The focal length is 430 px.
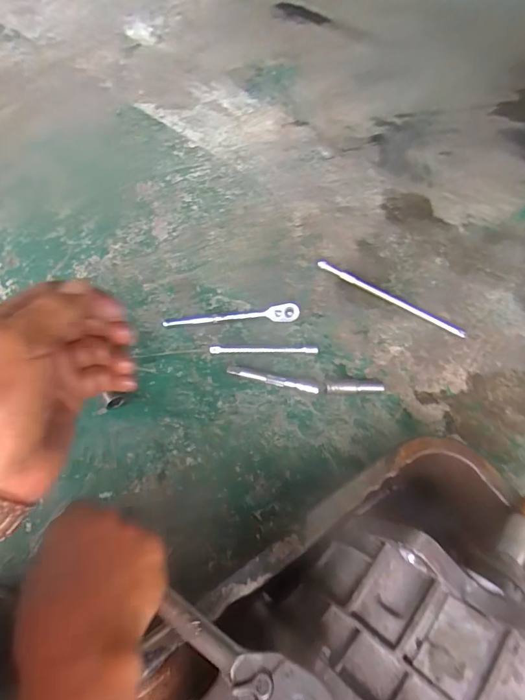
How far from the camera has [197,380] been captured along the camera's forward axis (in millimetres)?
587

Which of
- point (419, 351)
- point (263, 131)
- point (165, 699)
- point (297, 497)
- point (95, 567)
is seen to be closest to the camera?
point (95, 567)

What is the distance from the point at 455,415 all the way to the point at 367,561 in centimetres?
30.5

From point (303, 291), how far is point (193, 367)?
21.6cm

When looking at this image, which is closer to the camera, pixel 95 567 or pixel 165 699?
pixel 95 567

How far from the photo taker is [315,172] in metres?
0.827

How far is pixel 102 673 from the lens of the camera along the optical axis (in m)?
0.220

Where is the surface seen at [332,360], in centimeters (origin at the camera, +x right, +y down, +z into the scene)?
(10.1, 1.4, 62.3)

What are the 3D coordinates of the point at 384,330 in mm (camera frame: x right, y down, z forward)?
(183, -29, 651)

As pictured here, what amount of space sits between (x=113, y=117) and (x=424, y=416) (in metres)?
0.788

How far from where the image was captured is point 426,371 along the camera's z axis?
2.033 feet

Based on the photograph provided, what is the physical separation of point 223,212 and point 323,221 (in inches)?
6.81

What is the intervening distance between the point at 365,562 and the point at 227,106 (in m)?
0.863

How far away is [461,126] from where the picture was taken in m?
0.891

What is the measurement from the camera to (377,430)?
56.8 cm

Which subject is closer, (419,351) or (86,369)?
(86,369)

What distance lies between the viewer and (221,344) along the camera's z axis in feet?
2.022

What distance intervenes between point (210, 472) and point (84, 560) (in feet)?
0.863

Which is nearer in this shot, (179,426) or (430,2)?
(179,426)

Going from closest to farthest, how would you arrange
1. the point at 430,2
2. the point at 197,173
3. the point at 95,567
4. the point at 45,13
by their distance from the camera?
1. the point at 95,567
2. the point at 197,173
3. the point at 45,13
4. the point at 430,2

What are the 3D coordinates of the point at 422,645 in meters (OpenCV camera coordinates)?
(0.115, 0.211, 0.310)

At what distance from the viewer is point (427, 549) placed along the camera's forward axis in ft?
1.087

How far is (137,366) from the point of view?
0.584 m
